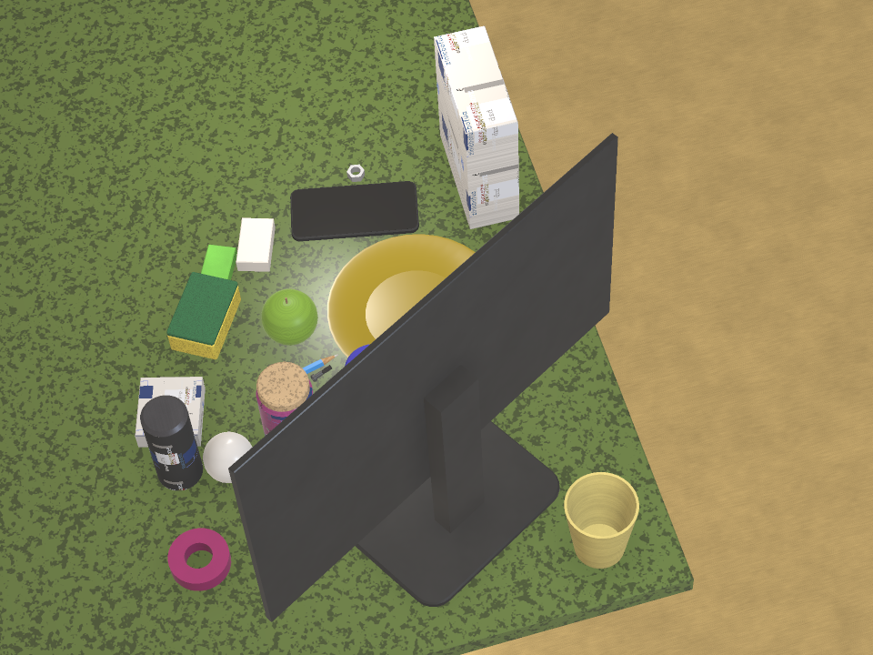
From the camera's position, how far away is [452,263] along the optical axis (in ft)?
8.502

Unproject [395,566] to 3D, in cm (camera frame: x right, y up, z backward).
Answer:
(-4.6, -26.6, -237.6)

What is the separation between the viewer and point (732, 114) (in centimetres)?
368.8

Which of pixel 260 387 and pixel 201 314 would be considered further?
pixel 201 314

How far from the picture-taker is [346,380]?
6.635ft

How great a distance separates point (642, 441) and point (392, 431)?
1.232 m

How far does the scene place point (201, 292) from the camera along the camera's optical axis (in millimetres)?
2550

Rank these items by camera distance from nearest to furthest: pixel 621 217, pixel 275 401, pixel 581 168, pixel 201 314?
pixel 581 168, pixel 275 401, pixel 201 314, pixel 621 217

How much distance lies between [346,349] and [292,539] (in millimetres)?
422

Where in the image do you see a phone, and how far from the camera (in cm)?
[354,211], 264.2 cm

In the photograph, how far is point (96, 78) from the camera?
2.784 m

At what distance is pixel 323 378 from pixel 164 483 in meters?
0.229

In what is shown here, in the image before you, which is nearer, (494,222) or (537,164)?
(494,222)

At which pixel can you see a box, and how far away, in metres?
(477, 126), 2.472 metres

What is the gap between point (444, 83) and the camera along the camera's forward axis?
2.552 m

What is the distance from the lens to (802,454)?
3.323 m

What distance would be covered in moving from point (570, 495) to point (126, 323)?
609mm

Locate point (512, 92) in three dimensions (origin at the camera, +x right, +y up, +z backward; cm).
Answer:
(13.3, 41.2, -373.3)

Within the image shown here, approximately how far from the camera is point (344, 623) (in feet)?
7.716
